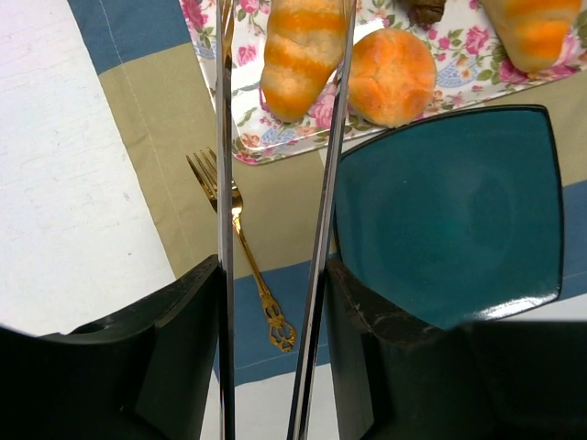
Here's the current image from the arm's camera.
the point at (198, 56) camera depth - 27 cm
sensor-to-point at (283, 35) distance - 25 cm
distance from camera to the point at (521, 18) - 25 cm
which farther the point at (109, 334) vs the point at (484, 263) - The point at (484, 263)
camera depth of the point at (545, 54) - 25 cm
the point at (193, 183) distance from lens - 30 cm
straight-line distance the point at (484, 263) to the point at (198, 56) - 29 cm
